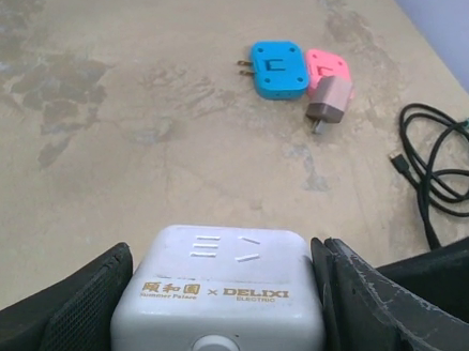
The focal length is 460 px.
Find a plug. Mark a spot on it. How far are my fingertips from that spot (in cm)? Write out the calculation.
Where the fingertips would meet: pixel (230, 247), depth ≈ 14.8 cm
Plug: pixel (329, 104), depth ≈ 46.3 cm
Forward = object depth - fingertip depth = 46.3 - 14.8 = 31.5 cm
Right of the fingertips ≈ 8.2 cm
Down from the fingertips ≈ -9.2 cm
Straight-line distance = √(forward² + right² + down²) = √(31.5² + 8.2² + (-9.2)²) = 33.8 cm
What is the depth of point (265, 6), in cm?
55.3
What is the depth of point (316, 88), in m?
0.490
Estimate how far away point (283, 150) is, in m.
0.462
